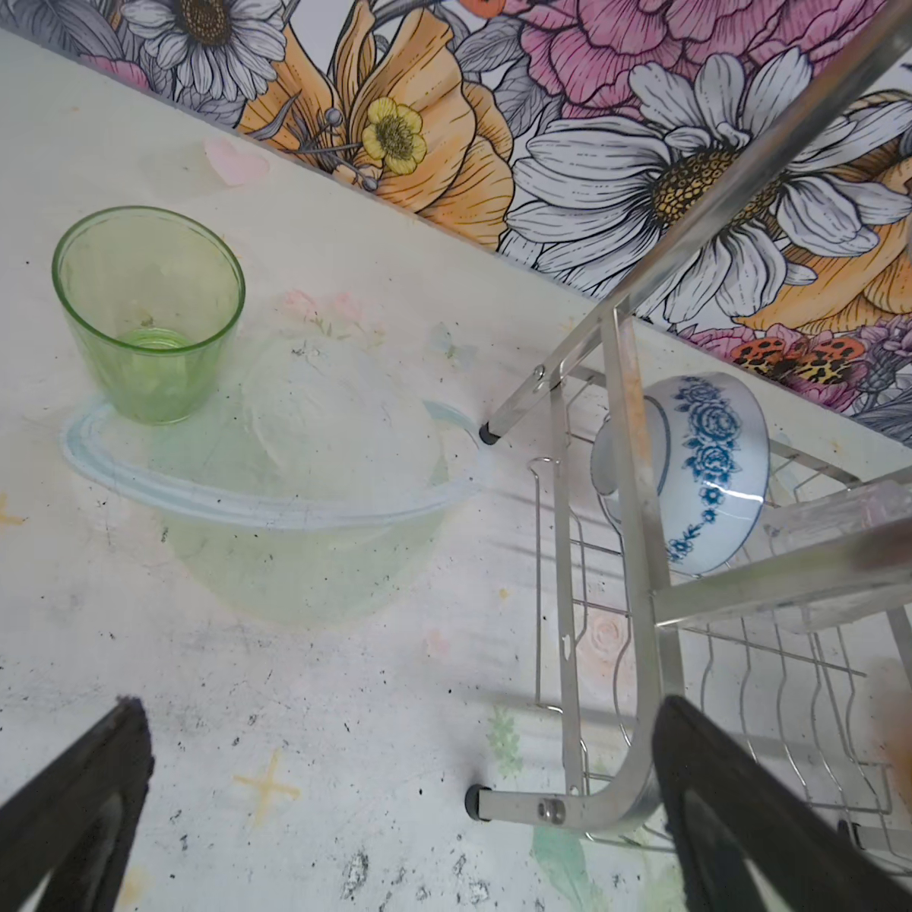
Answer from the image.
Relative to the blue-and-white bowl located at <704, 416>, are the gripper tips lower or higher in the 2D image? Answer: In the 2D image, the gripper tips appear lower than the blue-and-white bowl located at <704, 416>.
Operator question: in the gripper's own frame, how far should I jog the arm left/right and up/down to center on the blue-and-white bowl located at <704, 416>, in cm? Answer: The gripper should go 16.8cm right and 2.7cm down.
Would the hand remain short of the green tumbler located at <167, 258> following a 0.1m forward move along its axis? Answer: yes
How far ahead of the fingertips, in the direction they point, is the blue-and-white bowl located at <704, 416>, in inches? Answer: About 7.6in along the axis.
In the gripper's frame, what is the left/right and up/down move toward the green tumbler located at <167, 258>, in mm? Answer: Move 125mm left and 45mm up.
